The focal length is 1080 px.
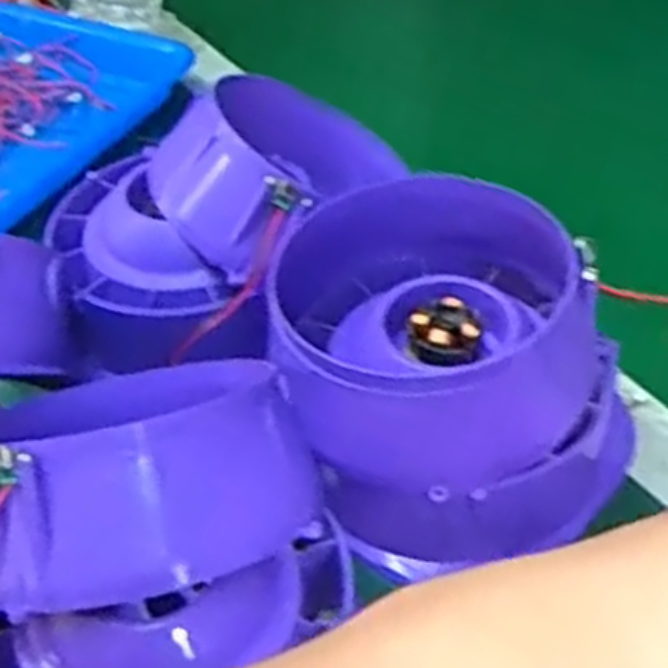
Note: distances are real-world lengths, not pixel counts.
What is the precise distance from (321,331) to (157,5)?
38.3cm

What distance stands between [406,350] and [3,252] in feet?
0.527

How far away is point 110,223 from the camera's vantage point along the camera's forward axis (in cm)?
50.6

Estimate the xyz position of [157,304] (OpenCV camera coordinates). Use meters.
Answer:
(-0.077, -0.013, 0.472)

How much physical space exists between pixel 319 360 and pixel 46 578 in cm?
12.3

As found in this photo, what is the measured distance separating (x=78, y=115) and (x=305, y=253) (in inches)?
11.77

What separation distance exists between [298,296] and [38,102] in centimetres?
29.8

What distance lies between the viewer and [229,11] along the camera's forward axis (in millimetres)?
984

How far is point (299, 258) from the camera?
1.438 ft

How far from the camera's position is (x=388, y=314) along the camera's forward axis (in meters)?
0.433

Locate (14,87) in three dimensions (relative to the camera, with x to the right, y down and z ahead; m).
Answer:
(-0.205, -0.158, 0.678)

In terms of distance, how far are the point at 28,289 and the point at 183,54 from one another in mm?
286

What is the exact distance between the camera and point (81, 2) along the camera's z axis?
29.99 inches

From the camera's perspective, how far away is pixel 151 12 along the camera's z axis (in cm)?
75.0

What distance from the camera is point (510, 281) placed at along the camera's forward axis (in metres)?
0.471

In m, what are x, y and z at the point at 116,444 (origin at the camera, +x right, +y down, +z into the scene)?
(-0.066, 0.033, 0.333)

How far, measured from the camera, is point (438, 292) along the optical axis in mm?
436

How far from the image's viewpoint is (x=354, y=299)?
46.9 cm
